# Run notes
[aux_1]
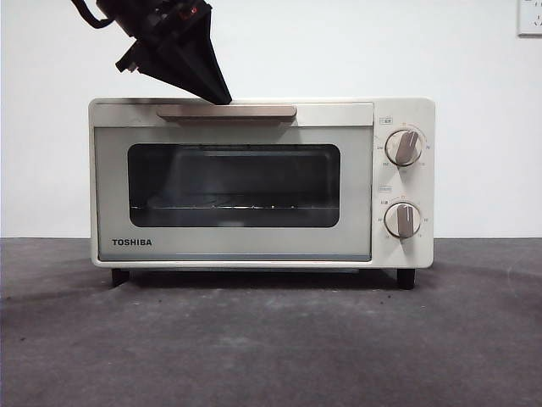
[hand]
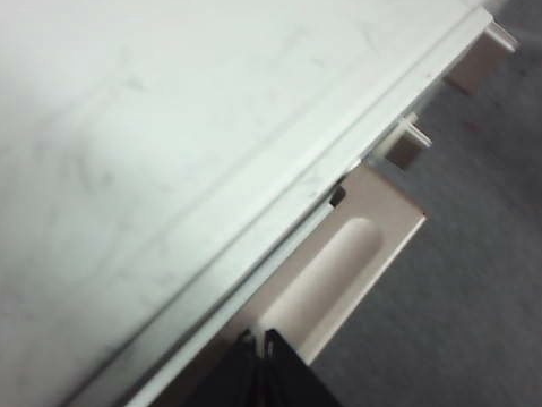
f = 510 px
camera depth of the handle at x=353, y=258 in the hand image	0.137 m
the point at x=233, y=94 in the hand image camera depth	0.138 m
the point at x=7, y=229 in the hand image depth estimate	0.111 m
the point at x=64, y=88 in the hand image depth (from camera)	0.129 m
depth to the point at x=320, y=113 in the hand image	0.141 m
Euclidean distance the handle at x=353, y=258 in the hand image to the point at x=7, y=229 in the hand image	0.084 m
